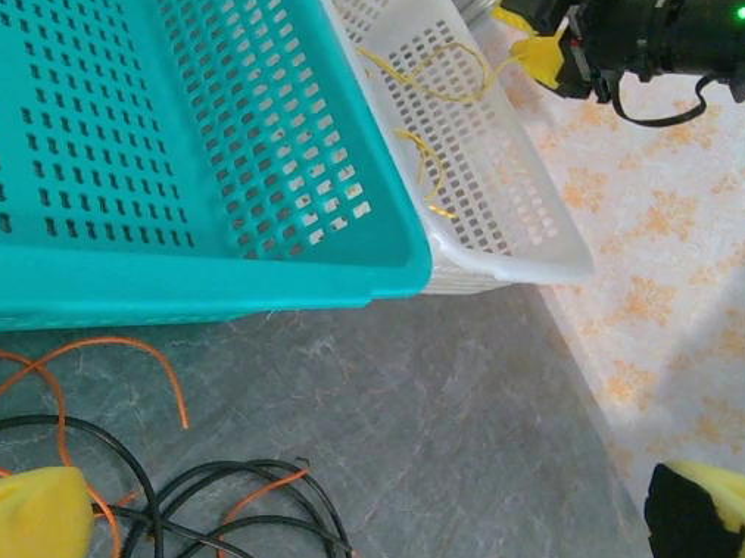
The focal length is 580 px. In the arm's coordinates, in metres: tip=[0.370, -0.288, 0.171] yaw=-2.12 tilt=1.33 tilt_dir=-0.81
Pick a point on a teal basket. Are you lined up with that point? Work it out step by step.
Teal basket: pixel (140, 142)
Going straight down, the gripper lands: below the image
Offset right in the image ≈ -0.027 m
Offset up in the image ≈ 0.231 m
Image right, in the arm's axes = (cos(yaw), sin(yaw)) = (cos(-2.12), sin(-2.12)) = (-0.522, -0.853)
Image up, in the arm's axes = (-sin(yaw), cos(yaw)) = (0.853, -0.522)
Move = offset right · image right + offset up · image up = -0.027 · (-0.522, -0.853) + 0.231 · (0.853, -0.522) = (0.211, -0.098) m
New position = tip + move = (0.370, -0.288) + (0.211, -0.098) = (0.581, -0.386) m
Distance to move = √(0.211² + (-0.098)²) = 0.233 m
Lined up (within 0.02 m)? 0.233 ≥ 0.02, so no
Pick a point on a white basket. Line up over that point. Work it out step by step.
White basket: pixel (510, 233)
Going straight down, the gripper lands: below the image
Offset right in the image ≈ 0.265 m
Offset up in the image ≈ 0.344 m
Image right, in the arm's axes = (cos(yaw), sin(yaw)) = (cos(-2.12), sin(-2.12)) = (-0.522, -0.853)
Image up, in the arm's axes = (-sin(yaw), cos(yaw)) = (0.853, -0.522)
Move = offset right · image right + offset up · image up = 0.265 · (-0.522, -0.853) + 0.344 · (0.853, -0.522) = (0.155, -0.406) m
New position = tip + move = (0.370, -0.288) + (0.155, -0.406) = (0.525, -0.694) m
Distance to move = √(0.155² + (-0.406)²) = 0.435 m
Lined up already (within 0.02 m)? 0.435 ≥ 0.02, so no
